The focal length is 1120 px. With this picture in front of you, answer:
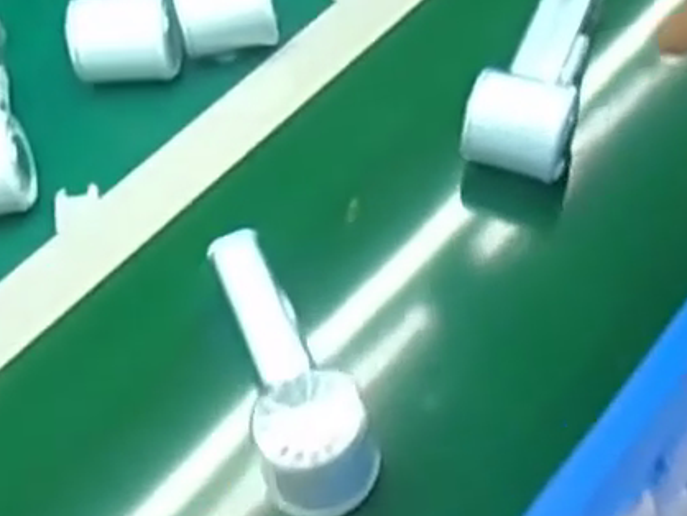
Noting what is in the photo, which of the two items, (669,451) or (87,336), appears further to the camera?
(87,336)

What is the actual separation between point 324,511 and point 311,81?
28.1 cm

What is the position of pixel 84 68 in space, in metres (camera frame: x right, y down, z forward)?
(-0.159, -0.117, 0.692)

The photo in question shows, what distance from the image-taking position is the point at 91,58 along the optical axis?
689 mm

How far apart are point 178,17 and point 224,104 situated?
2.43 inches

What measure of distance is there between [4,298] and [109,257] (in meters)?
0.062

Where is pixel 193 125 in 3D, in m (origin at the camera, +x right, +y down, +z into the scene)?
(-0.094, -0.084, 0.708)

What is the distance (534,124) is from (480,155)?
37 mm

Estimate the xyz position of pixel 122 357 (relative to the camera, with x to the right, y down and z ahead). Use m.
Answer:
(-0.135, 0.060, 0.700)

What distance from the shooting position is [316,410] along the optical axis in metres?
0.546

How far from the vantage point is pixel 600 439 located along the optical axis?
42.4 centimetres

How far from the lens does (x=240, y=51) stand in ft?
2.341

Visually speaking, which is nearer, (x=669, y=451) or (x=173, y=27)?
(x=669, y=451)

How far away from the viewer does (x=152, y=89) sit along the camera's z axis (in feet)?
2.346

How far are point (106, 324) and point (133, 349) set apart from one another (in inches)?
1.15

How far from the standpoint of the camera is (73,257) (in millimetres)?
659

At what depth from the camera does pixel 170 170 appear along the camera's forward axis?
69.2cm

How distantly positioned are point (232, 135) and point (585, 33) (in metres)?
0.228

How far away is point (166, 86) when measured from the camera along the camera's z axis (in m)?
0.717

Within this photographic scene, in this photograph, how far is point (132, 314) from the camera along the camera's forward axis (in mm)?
691

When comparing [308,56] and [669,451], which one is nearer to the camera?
[669,451]
